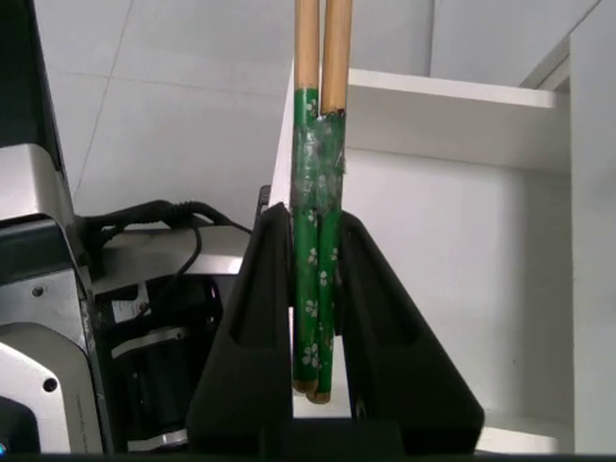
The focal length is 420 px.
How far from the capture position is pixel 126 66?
3.220 ft

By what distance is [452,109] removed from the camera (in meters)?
0.43

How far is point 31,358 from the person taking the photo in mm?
228

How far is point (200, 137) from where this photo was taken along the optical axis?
930mm

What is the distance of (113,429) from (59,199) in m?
0.15

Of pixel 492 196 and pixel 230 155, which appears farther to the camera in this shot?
pixel 230 155

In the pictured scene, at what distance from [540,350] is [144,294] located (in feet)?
1.80

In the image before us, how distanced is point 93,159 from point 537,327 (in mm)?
914

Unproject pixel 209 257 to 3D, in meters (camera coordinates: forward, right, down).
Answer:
(0.637, -0.154, 0.041)

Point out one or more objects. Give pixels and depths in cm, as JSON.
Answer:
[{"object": "open drawer", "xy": [476, 284], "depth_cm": 49.6}]

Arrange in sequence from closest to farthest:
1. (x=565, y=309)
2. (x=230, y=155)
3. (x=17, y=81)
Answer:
(x=17, y=81), (x=565, y=309), (x=230, y=155)

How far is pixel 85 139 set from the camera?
3.079 feet

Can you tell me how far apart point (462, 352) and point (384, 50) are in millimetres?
754

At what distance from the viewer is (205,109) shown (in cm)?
94.5

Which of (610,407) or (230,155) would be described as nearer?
(610,407)

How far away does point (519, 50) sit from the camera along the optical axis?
47.3 centimetres

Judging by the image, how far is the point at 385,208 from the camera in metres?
0.52

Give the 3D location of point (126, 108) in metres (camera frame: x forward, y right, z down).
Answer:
(0.954, -0.430, -0.289)
